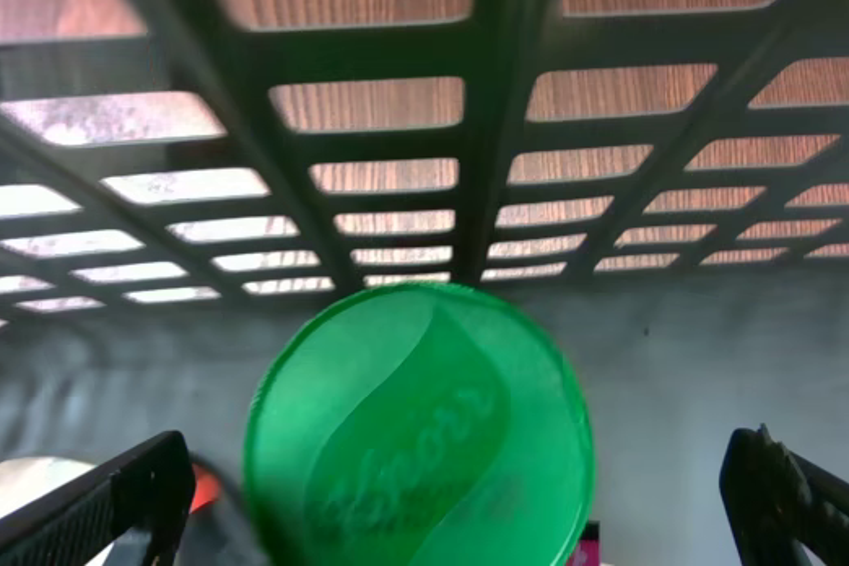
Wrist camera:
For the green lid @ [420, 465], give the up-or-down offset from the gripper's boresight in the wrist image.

Down: 0.4 cm.

